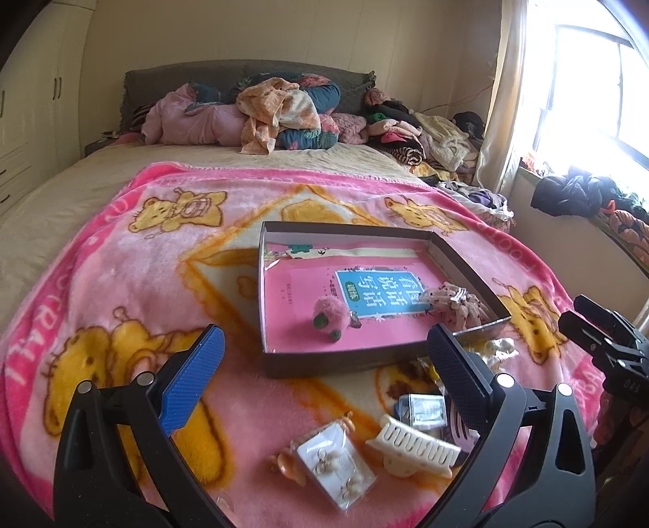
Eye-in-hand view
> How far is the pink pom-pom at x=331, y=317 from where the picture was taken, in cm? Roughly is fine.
Roughly 23 cm.
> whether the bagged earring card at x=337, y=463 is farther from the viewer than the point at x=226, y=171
No.
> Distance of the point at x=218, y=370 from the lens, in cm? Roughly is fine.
Roughly 19 cm.
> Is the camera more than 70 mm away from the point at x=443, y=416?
Yes.
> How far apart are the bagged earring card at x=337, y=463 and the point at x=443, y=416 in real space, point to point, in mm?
Roughly 103 mm.
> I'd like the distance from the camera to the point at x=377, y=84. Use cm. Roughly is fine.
Roughly 188 cm.
